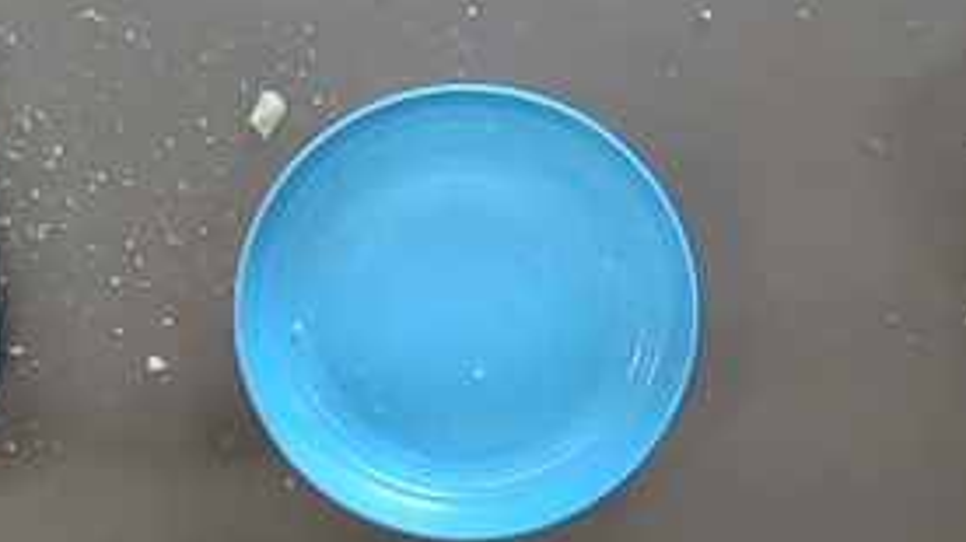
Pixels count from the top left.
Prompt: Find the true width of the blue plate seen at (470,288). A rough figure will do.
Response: approx. 198 millimetres

